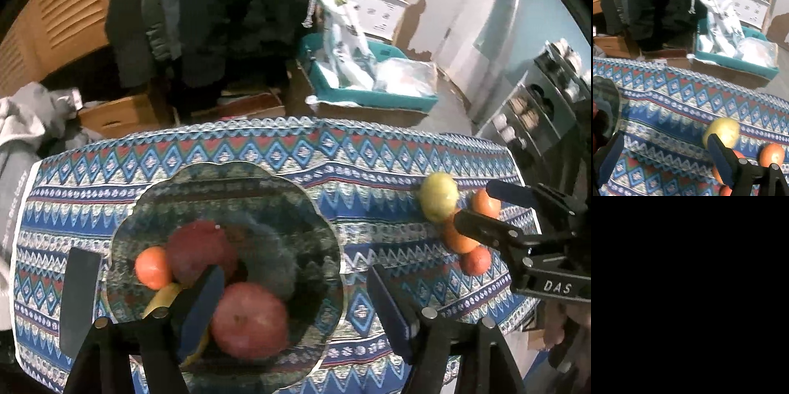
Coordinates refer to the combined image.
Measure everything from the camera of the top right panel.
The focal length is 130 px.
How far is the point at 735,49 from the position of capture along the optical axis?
0.461 m

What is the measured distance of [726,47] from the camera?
454mm

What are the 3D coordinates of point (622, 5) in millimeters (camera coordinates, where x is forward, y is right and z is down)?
(371, -264, -406)

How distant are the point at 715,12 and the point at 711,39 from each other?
127 millimetres

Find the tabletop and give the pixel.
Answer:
(670, 113)

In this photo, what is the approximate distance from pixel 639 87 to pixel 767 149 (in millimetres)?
339

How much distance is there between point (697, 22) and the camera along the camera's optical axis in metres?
0.492

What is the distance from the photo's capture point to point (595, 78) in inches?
10.13

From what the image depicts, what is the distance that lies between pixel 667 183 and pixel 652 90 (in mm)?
198

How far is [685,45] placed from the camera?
2.407ft

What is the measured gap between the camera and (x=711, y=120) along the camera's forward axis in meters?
0.277

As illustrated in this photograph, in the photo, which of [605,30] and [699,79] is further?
[605,30]

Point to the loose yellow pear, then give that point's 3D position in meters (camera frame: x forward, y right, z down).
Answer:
(723, 131), at (0.208, 0.058, 0.057)

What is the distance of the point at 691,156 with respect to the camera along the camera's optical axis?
0.762ft

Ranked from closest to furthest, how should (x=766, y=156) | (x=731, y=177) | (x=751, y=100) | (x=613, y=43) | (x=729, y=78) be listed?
(x=731, y=177) → (x=766, y=156) → (x=751, y=100) → (x=729, y=78) → (x=613, y=43)

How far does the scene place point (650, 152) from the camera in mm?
212

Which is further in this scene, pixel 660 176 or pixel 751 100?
pixel 751 100

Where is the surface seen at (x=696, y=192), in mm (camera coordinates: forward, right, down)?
(196, 21, 185)

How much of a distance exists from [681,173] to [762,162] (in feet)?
0.583
